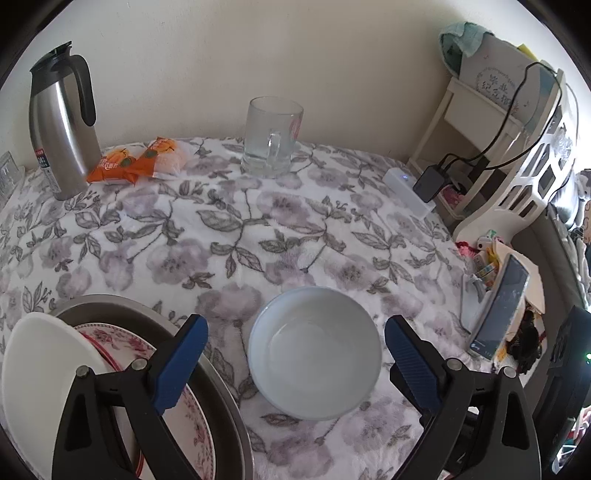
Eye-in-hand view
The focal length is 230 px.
How far away does the floral-patterned plate seen at (192,417) sit from the point where this was shot (centimeters)?
Answer:
Approximately 12.3 centimeters.
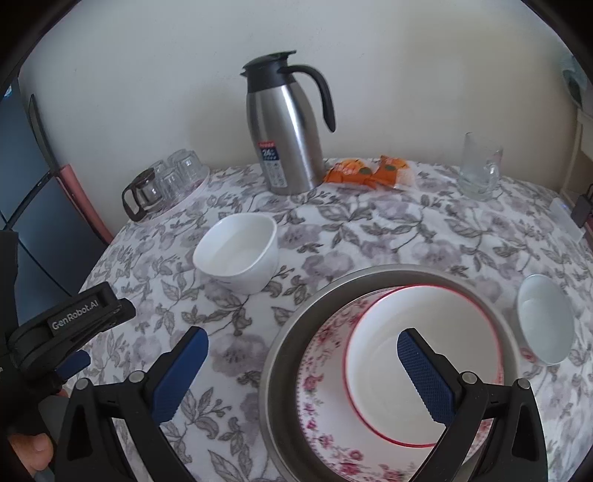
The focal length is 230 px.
How far away does the spot at (444,190) sit from the point where this was shot (centimeters)?
Answer:
Approximately 36.0 centimeters.
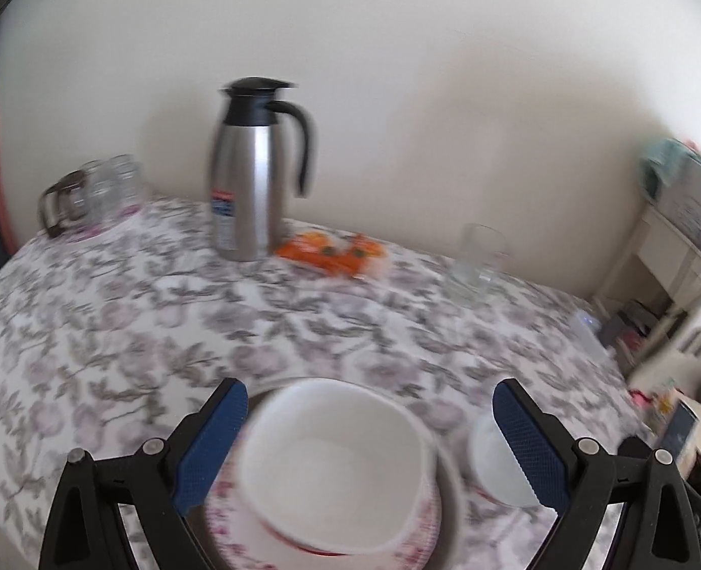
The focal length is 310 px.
How far away does the spot at (301,161) sit from the point where this was shot (centimeters)?
Answer:
Approximately 38.2 centimeters.
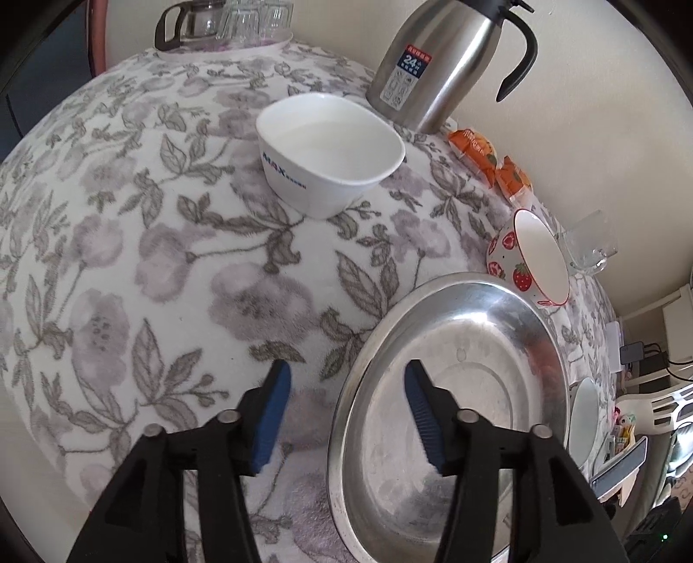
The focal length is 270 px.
How far away does the white square bowl seen at (333,160) sit from the point where this was shot (centimeters)?
Answer:
Approximately 23.8 centimeters.
